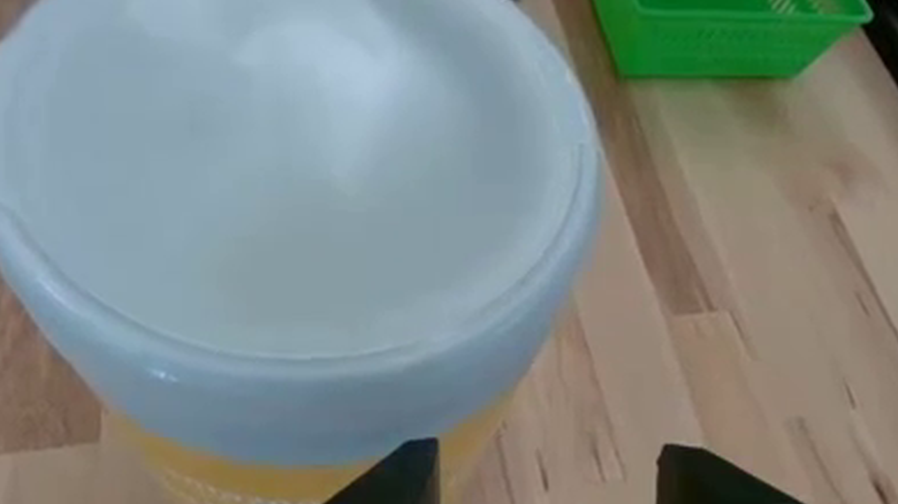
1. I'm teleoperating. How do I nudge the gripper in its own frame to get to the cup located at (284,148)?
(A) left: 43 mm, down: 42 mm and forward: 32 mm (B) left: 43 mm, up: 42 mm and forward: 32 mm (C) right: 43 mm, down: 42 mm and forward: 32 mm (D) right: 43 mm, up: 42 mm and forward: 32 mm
(B) left: 43 mm, up: 42 mm and forward: 32 mm
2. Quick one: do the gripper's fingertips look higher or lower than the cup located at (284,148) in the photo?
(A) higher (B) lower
(B) lower
